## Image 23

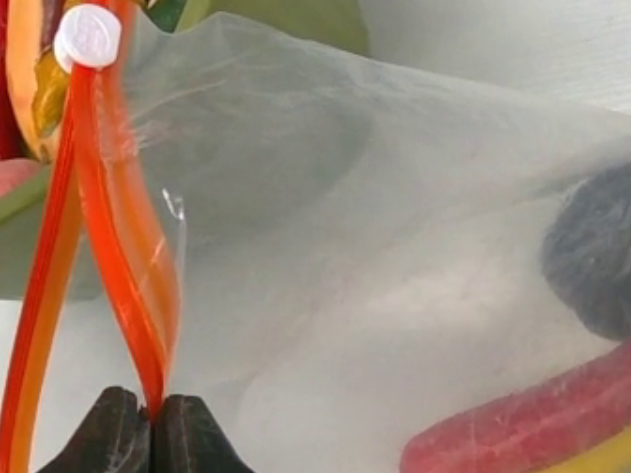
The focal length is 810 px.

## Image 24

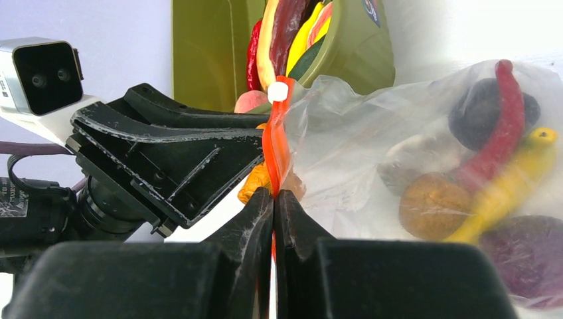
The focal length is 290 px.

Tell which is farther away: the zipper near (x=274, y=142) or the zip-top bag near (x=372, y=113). zip-top bag
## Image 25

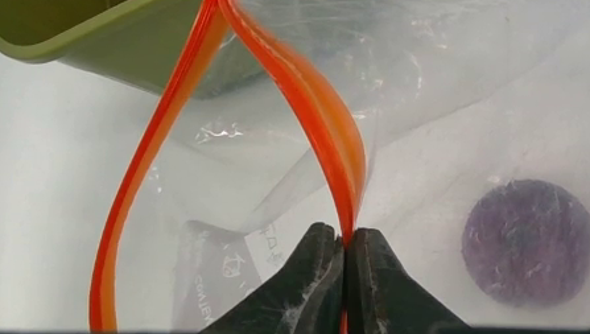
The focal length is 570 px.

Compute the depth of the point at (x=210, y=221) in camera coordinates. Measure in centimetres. 48.9
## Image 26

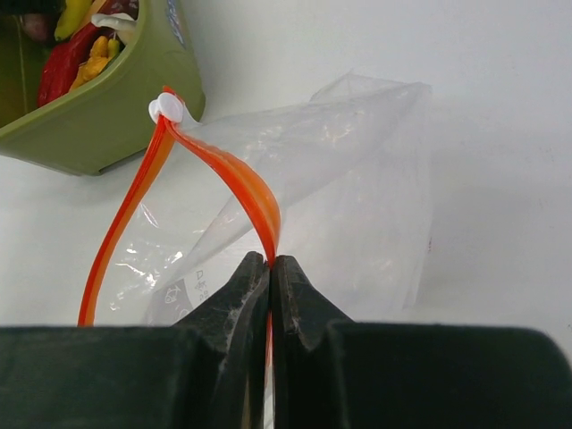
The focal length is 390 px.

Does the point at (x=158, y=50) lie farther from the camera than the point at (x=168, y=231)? no
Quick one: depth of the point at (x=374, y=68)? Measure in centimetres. 45.8
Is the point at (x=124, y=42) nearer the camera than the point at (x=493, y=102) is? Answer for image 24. no
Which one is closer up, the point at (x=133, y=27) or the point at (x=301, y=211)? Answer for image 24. point at (x=301, y=211)
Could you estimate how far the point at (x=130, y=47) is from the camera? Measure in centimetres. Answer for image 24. 66.2
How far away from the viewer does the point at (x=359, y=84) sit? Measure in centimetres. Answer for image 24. 29.2
